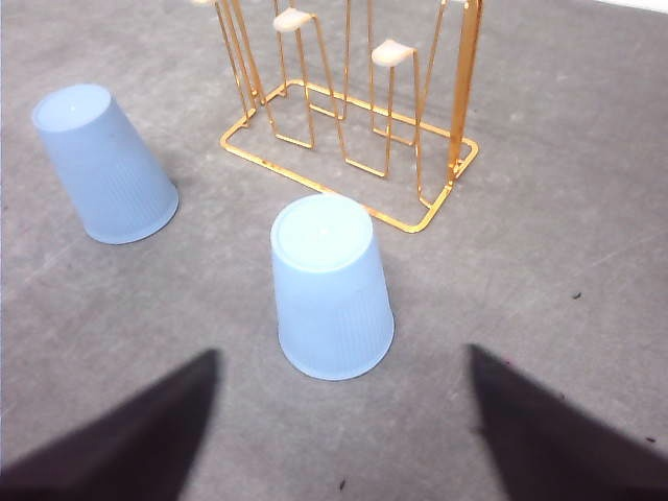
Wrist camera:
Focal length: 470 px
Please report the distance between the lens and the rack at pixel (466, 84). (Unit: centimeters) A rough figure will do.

About 33 cm

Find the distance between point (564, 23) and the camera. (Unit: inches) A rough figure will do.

About 22 in

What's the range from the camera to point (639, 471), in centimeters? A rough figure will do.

About 7 cm

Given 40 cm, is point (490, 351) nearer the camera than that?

Yep

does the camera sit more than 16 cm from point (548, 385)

Yep

